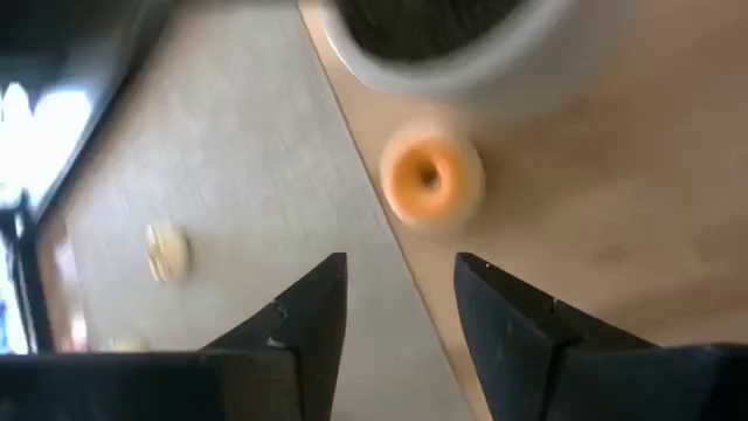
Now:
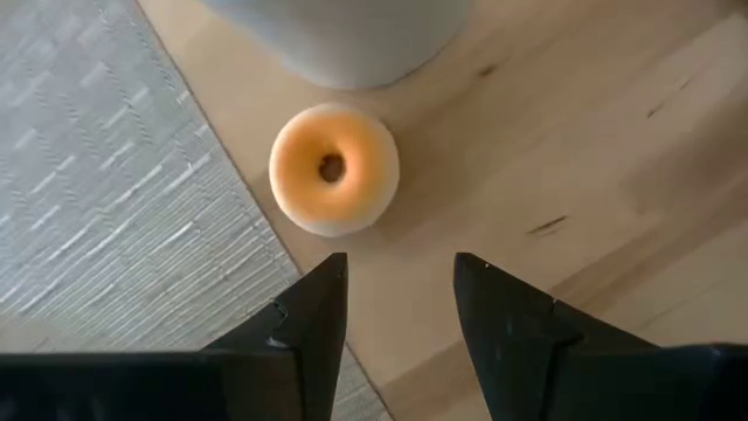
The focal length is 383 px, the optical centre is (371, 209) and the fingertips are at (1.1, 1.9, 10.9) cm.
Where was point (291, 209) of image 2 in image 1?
[397, 206]
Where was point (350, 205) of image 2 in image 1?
[438, 210]
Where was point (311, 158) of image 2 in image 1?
[415, 169]
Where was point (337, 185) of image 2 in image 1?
[432, 193]
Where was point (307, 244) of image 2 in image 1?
[408, 236]
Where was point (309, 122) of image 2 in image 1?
[415, 142]
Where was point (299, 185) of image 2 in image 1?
[404, 188]
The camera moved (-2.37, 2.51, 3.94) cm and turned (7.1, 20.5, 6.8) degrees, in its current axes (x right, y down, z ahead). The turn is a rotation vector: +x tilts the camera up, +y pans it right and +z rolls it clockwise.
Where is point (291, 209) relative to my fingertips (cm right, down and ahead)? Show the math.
Match in image 1: (397, 206)
Lens distortion: small
Corrected for the turn = (397, 206) rotated by (-7.1, -20.5, -6.8) degrees = (259, 260)
Disparity in y = 260 - 209 = 51 px
Pixels from centre = 260 - 209 = 51 px
Depth = (focal length · move down - pixels from centre · move ahead) / disparity = (383 · 2.51 - 51 · 3.94) / 51 = (961.33 - 200.94) / 51 = 760.39 / 51 = 14.9 cm
Right of the camera = (x - centre x) · depth / focal length = (291 - 371) · 14.9 / 383 = -3.1 cm
Down from the camera = (y - centre y) · depth / focal length = (209 - 209) · 14.9 / 383 = 0.0 cm
From the fingertips = (right, down, depth) - fingertips = (-3.1, 0.0, 14.9) - (1.1, 1.9, 10.9) = (-4.2, -1.9, 4.0) cm
Between the fingers? no
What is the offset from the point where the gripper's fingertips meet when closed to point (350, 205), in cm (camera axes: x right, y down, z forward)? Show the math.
Match in image 1: (438, 210)
Lens distortion: small
Corrected for the turn = (438, 210) rotated by (-7.1, -20.5, -6.8) degrees = (302, 258)
Disparity in y = 258 - 205 = 53 px
Pixels from centre = 258 - 209 = 49 px
Depth = (focal length · move down - pixels from centre · move ahead) / disparity = (383 · 2.51 - 49 · 3.94) / 53 = (961.33 - 193.06) / 53 = 768.27 / 53 = 14.5 cm
Right of the camera = (x - centre x) · depth / focal length = (350 - 371) · 14.5 / 383 = -0.8 cm
Down from the camera = (y - centre y) · depth / focal length = (205 - 209) · 14.5 / 383 = -0.2 cm
From the fingertips = (right, down, depth) - fingertips = (-0.8, -0.2, 14.5) - (1.1, 1.9, 10.9) = (-1.9, -2.1, 3.6) cm
Between the fingers? no
